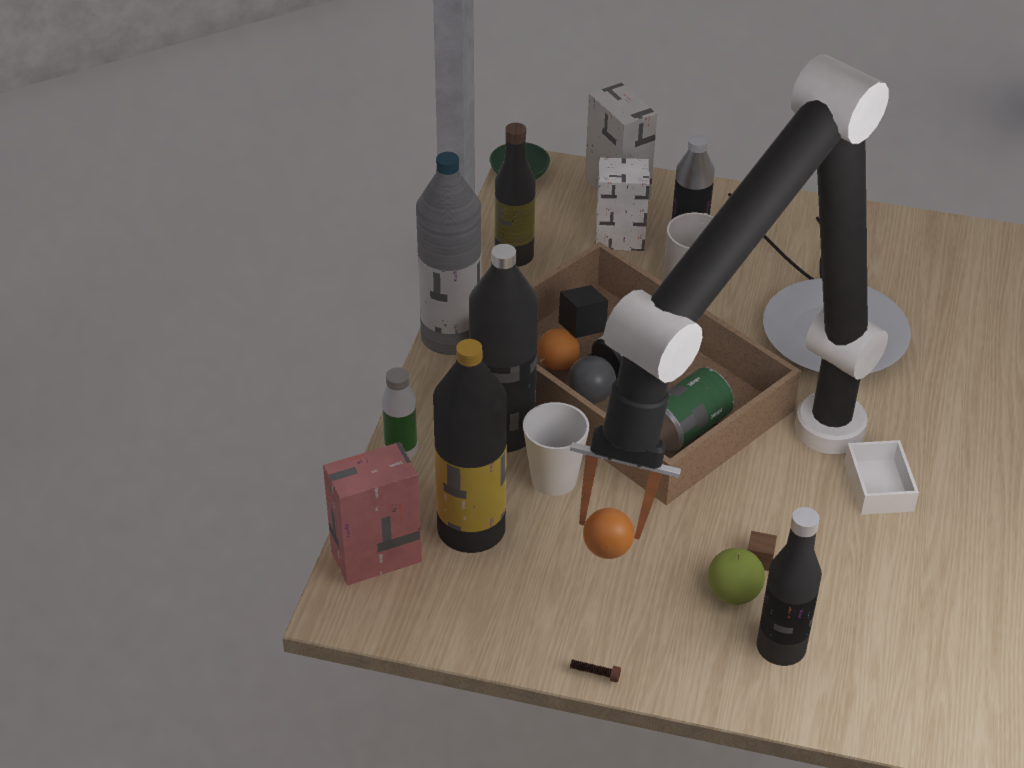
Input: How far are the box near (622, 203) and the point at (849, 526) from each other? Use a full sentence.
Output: The distance of the box near (622, 203) from the point at (849, 526) is about 0.63 meters.
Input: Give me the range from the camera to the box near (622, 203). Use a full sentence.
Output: Seen from the camera, the box near (622, 203) lies at a depth of 2.53 meters.
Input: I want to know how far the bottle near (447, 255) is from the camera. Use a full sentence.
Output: Judging by eye, the bottle near (447, 255) is 2.30 meters from the camera.
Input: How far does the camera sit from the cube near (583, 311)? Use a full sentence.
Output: The range from the camera to the cube near (583, 311) is 2.34 meters.
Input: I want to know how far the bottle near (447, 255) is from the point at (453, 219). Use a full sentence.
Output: The 3D distance between the bottle near (447, 255) and the point at (453, 219) comes to 0.06 meters.
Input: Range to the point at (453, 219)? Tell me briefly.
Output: The point at (453, 219) sits 2.26 meters from the camera.
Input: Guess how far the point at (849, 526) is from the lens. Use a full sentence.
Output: The camera sees the point at (849, 526) at a depth of 2.19 meters.
